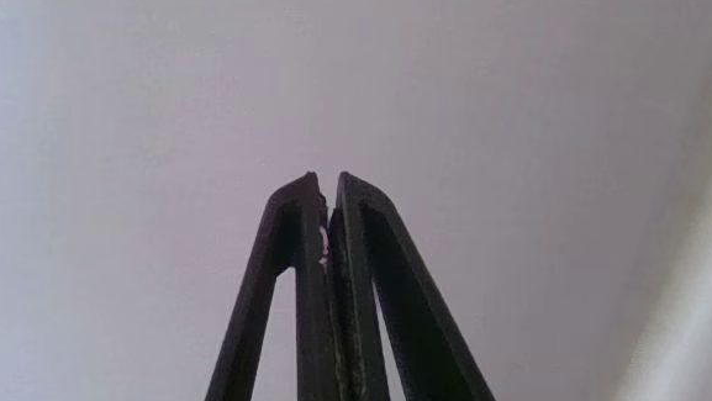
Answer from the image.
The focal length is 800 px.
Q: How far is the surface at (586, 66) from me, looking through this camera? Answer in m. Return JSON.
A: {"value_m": 0.435}
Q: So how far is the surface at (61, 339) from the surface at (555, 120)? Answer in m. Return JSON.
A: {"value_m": 0.333}
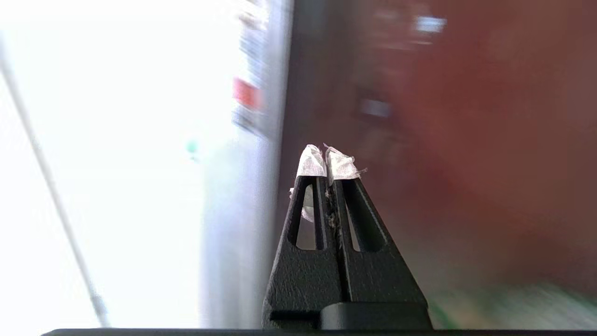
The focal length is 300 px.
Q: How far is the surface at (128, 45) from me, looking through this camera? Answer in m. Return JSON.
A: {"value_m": 0.476}
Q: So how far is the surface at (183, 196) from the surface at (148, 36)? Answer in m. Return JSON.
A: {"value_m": 0.291}
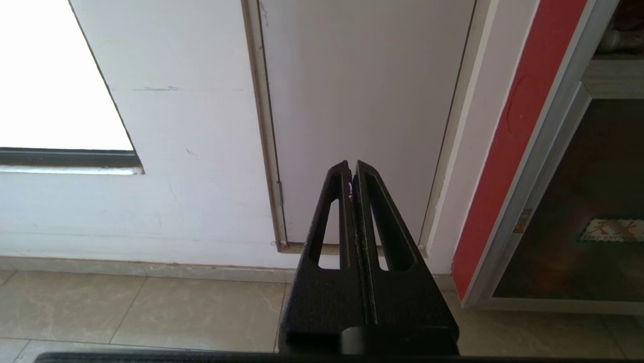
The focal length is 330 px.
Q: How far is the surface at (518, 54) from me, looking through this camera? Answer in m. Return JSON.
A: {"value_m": 0.762}
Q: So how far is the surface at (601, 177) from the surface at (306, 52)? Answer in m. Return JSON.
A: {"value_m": 0.760}
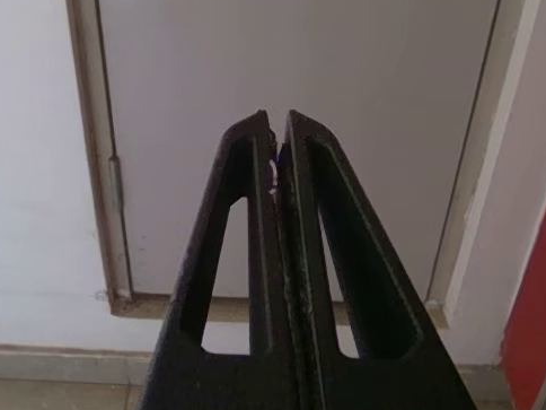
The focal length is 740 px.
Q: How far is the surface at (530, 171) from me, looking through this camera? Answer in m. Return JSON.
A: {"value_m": 1.043}
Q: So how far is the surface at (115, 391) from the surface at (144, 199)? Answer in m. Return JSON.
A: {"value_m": 0.431}
